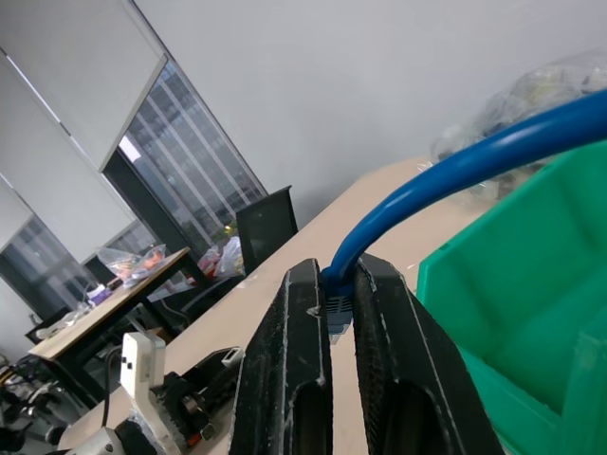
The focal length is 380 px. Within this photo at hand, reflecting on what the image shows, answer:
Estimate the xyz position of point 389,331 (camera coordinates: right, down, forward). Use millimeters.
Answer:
(16, 18, 65)

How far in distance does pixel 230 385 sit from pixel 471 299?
0.701 feet

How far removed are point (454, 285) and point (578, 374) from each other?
11.1 cm

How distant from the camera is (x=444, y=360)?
0.061 meters

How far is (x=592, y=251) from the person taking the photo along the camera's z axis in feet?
0.801

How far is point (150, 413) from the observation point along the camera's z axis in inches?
11.11

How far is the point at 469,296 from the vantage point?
0.784 feet

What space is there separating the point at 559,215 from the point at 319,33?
0.746 meters

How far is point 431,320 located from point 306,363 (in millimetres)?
25

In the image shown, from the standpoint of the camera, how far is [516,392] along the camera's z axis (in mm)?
157

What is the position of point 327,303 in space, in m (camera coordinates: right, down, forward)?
(0.007, 0.019, 0.094)

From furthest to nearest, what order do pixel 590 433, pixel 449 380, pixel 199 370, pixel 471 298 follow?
1. pixel 199 370
2. pixel 471 298
3. pixel 590 433
4. pixel 449 380

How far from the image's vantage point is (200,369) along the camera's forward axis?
33.2 centimetres

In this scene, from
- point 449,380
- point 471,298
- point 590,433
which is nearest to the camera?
point 449,380

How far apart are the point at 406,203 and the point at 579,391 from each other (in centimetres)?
11.4

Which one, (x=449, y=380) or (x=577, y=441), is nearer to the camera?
(x=449, y=380)

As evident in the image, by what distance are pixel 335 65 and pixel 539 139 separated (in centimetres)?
87.7

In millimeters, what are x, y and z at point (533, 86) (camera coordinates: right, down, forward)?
(233, -141, 369)

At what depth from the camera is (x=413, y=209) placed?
0.221 ft

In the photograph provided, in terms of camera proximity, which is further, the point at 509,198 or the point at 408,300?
the point at 509,198

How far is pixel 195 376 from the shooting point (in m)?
0.327

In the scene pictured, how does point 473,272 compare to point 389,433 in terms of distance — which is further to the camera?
point 473,272

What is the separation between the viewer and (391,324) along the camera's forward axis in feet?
0.217
